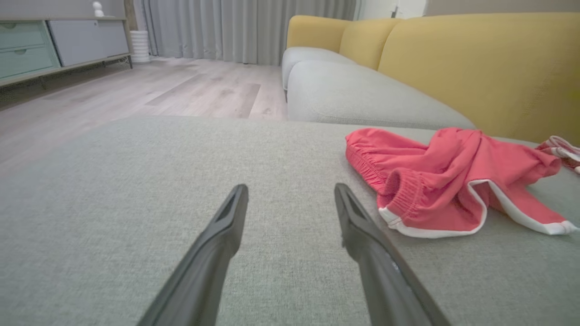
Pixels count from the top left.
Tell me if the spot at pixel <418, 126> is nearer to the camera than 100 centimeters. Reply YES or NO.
YES
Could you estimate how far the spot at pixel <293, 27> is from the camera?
about 249.8 centimeters
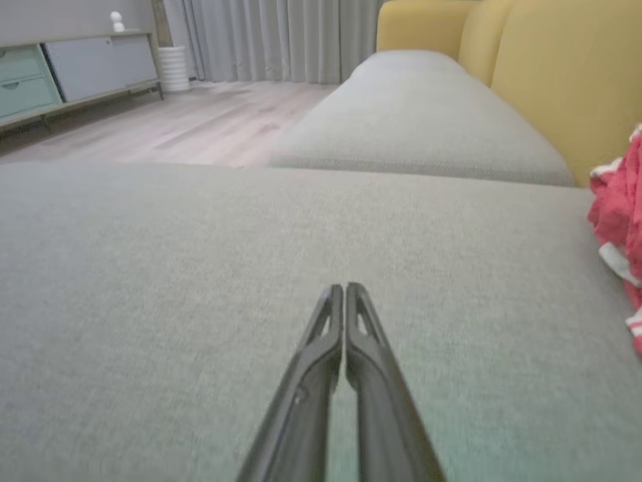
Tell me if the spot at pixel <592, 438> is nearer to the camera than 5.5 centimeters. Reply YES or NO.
NO
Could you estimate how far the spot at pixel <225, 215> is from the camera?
about 30.3 centimeters
